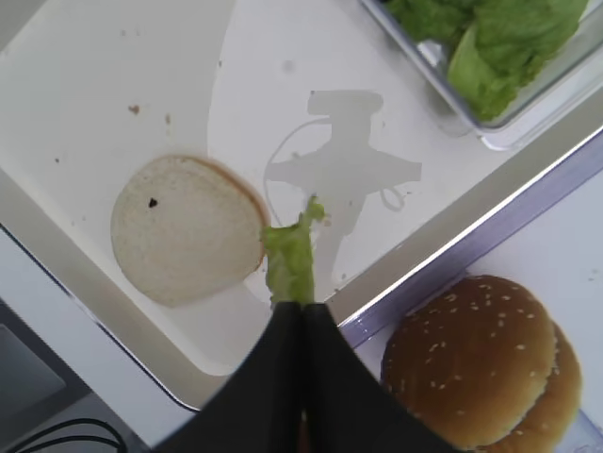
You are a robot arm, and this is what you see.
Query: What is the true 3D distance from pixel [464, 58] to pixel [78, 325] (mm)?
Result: 278 millimeters
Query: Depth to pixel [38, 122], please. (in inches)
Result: 10.7 inches
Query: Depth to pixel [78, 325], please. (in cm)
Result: 30.2 centimeters
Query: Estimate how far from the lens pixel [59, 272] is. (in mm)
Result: 269 millimeters
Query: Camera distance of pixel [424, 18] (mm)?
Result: 225 millimeters
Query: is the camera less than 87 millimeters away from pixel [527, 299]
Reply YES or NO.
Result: NO
